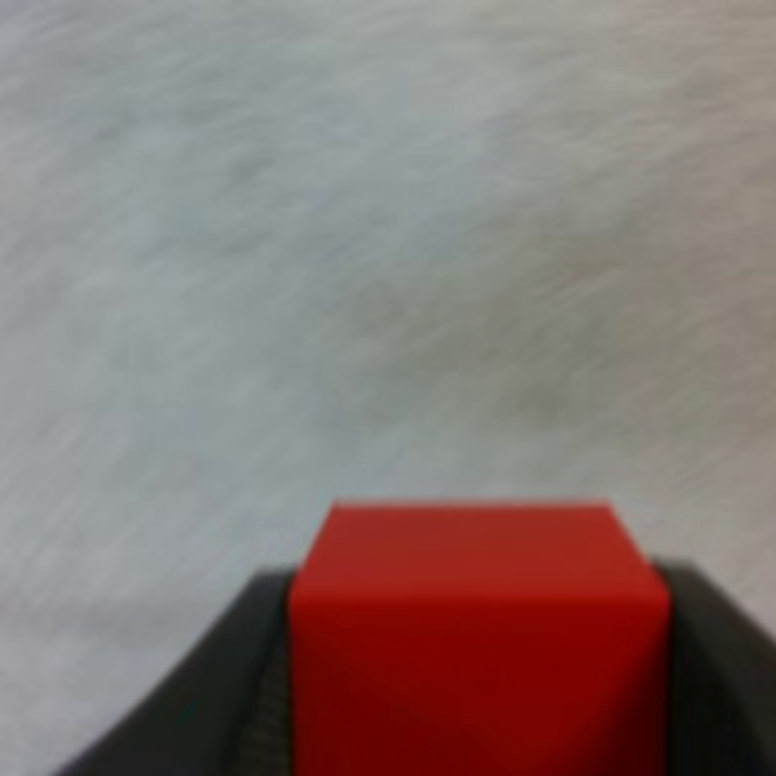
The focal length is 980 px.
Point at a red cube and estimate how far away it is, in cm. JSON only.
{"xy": [476, 639], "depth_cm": 10.3}
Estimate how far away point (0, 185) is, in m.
0.250
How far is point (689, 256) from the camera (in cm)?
26.2
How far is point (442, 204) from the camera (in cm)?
25.7
